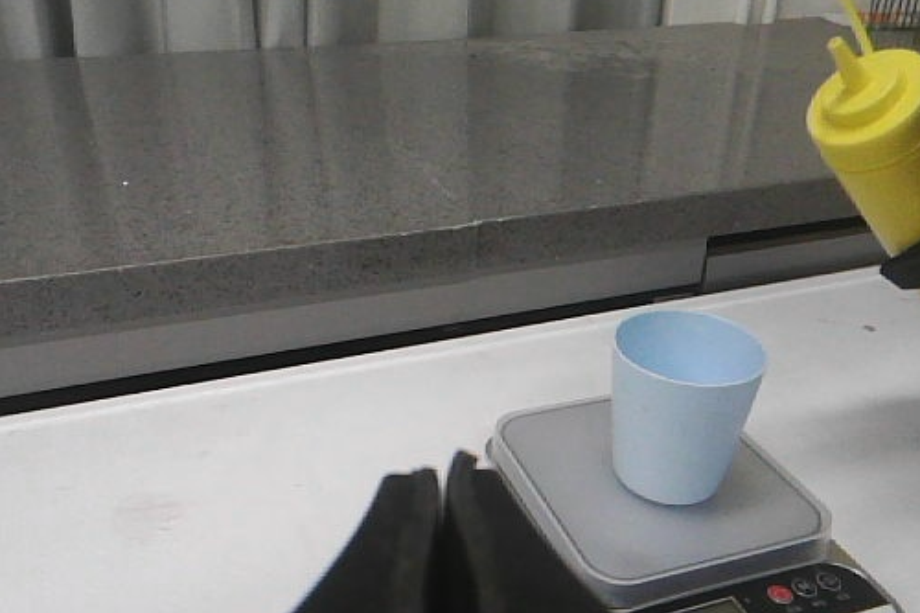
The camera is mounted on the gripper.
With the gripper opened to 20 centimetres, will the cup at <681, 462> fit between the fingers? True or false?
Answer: True
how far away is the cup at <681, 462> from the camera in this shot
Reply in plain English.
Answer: Depth: 45 centimetres.
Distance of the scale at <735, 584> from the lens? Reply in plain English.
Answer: Looks like 45 centimetres.
